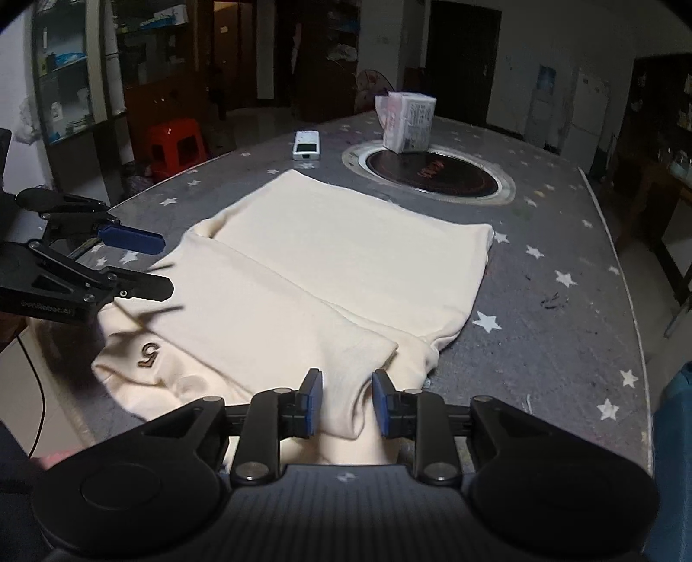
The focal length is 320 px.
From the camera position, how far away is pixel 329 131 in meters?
0.67

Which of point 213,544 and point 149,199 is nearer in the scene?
point 213,544

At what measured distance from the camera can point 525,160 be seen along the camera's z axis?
655mm

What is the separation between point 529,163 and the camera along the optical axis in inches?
25.27

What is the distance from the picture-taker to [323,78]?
3.23 m

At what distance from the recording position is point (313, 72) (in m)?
3.13

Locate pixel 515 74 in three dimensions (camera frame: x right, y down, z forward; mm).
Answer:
(2356, -3126, 3177)

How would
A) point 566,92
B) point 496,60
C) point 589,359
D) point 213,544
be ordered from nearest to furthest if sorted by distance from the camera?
point 213,544, point 589,359, point 566,92, point 496,60

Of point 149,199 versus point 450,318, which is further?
point 149,199

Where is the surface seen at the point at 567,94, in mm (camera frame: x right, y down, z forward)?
(2955, -2731, 2838)

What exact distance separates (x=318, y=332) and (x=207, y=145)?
2245 mm

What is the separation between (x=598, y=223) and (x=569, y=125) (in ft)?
13.34

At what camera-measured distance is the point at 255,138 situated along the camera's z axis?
287.7 centimetres

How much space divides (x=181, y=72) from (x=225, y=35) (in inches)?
104.49

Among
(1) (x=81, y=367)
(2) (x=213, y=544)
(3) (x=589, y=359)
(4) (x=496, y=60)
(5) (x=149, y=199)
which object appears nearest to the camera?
(2) (x=213, y=544)

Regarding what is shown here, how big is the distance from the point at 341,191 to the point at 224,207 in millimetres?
147

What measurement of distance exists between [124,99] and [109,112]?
369mm

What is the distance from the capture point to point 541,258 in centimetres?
32.3

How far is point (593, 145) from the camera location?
2.87m

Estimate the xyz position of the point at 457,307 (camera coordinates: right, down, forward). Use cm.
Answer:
(8.9, 0.6, 24.5)

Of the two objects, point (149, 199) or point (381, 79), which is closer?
point (149, 199)

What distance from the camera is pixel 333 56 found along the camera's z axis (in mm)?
3122

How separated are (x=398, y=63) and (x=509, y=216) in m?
4.11
